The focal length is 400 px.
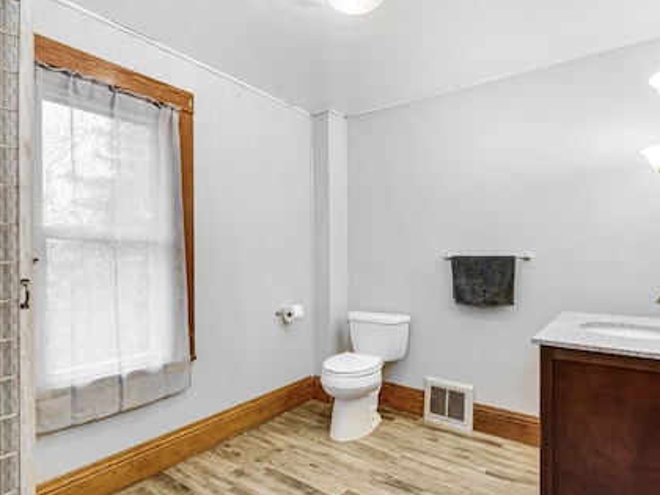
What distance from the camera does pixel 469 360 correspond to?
270 cm

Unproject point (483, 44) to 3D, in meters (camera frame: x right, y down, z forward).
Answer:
(0.80, -1.08, 2.26)

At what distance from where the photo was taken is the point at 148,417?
1.98 m

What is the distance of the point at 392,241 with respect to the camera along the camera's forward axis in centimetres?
302

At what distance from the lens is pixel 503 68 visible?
253 centimetres

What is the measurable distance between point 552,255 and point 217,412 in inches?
85.9

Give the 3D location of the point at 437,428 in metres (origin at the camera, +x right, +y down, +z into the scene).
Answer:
(0.69, 1.18, 2.67)

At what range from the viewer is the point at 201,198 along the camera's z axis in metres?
2.30

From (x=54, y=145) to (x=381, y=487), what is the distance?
84.9 inches

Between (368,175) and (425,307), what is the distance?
1071 mm

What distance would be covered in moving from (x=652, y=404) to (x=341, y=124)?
2.57m

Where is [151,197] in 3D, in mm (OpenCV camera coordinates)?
(-918, -255, 1993)

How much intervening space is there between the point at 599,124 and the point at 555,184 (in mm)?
366

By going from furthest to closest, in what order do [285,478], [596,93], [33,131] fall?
1. [596,93]
2. [285,478]
3. [33,131]

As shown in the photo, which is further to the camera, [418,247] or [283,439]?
[418,247]

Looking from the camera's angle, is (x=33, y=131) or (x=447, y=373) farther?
(x=447, y=373)

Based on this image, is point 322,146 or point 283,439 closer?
point 283,439

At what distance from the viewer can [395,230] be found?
3012 mm

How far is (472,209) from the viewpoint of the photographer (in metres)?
2.73

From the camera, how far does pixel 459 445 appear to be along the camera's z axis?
8.00 ft

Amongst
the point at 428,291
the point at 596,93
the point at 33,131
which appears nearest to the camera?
the point at 33,131

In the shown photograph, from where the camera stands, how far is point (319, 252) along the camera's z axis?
10.2 feet

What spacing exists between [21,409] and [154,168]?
1236 millimetres
